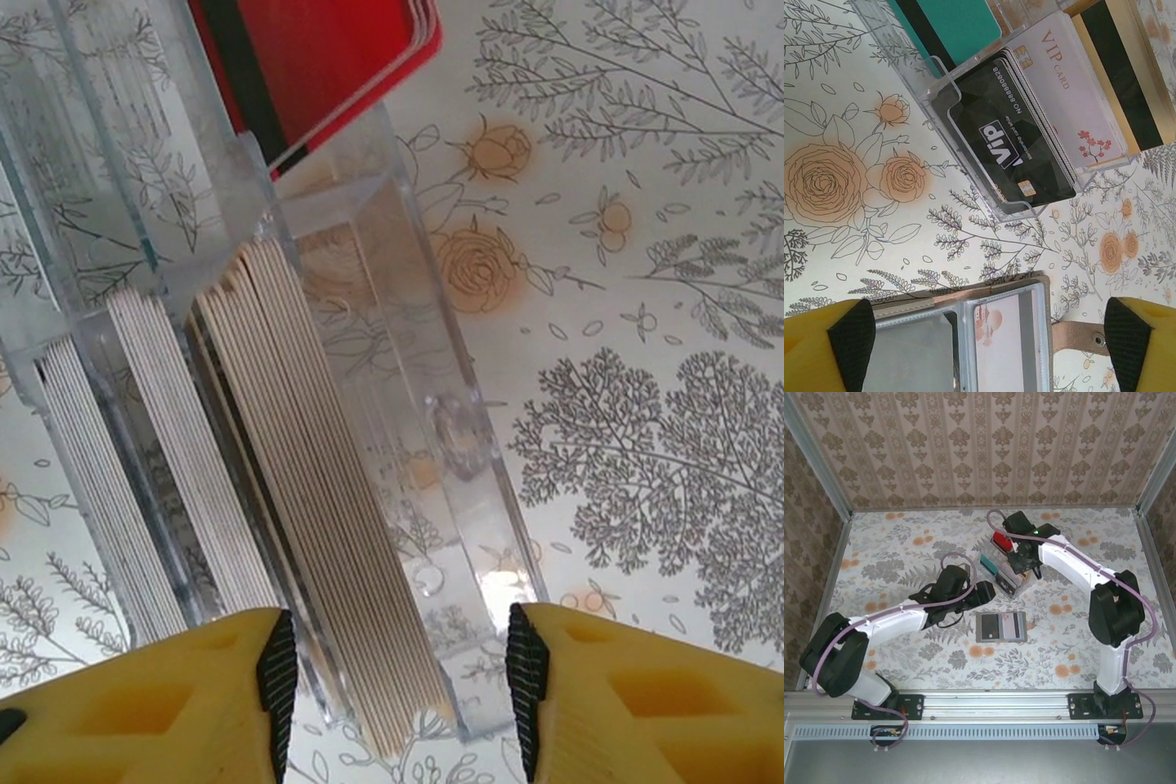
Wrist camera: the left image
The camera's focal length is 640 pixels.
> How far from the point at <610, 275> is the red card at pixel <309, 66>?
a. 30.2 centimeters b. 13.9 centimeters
b.
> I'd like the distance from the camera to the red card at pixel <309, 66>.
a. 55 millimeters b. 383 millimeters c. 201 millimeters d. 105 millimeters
d.
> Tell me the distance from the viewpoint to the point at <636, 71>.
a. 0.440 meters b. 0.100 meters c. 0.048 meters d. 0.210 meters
d.
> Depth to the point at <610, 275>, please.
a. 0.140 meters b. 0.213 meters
b.
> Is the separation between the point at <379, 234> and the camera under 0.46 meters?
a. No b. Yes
b.
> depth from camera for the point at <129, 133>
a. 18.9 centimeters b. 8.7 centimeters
a.
